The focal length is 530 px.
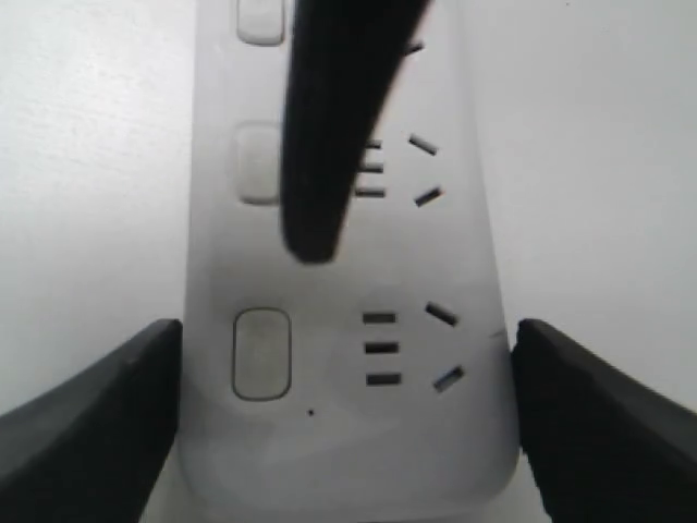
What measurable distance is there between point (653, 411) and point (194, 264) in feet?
0.28

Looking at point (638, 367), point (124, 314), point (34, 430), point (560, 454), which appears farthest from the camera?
point (638, 367)

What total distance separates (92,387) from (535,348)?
0.08 metres

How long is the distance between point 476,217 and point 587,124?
0.241 feet

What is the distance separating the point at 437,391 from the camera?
111 mm

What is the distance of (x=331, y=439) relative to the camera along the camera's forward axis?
104 millimetres

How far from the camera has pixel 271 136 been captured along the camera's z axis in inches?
4.81

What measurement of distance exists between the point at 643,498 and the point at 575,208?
0.341 feet

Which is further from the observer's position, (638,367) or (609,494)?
(638,367)

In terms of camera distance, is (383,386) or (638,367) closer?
(383,386)

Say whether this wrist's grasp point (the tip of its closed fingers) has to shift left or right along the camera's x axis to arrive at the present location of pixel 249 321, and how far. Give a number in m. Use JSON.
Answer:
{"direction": "left", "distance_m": 0.021}

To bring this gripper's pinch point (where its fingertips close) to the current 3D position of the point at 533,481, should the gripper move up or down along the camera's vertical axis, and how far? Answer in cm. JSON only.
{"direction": "down", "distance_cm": 2.9}

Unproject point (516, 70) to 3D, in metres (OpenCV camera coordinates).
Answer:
(0.055, -0.054, 0.176)

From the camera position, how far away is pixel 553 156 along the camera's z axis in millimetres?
168

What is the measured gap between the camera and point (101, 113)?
0.14 meters

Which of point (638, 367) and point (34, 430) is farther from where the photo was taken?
point (638, 367)

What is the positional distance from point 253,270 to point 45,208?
0.197ft

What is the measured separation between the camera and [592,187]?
16.7cm

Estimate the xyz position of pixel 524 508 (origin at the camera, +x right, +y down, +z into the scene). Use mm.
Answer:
(43, 66, 133)

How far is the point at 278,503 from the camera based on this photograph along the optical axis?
99 mm

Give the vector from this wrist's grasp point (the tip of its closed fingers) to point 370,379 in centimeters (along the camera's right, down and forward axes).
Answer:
(0.3, -0.3, -1.1)

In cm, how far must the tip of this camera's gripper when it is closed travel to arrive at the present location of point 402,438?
1.8

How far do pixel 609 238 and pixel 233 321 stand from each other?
0.382 feet

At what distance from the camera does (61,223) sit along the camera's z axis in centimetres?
13.3

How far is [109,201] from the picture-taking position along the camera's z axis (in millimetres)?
137

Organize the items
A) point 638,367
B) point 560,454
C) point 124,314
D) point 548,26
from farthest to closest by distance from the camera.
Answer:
1. point 548,26
2. point 638,367
3. point 124,314
4. point 560,454

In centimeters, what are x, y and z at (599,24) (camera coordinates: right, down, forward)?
(8.9, -7.4, 19.0)
